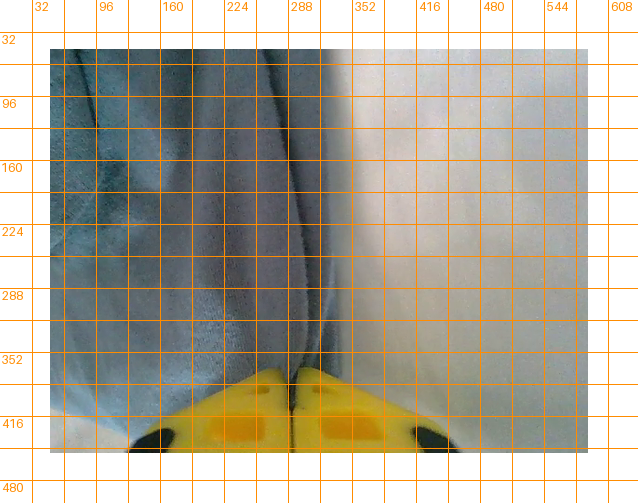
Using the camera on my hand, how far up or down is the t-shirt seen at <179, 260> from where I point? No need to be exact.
Up 13 millimeters.
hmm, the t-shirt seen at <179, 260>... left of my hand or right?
Left.
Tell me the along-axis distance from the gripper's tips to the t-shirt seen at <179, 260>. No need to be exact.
Approximately 45 millimeters.
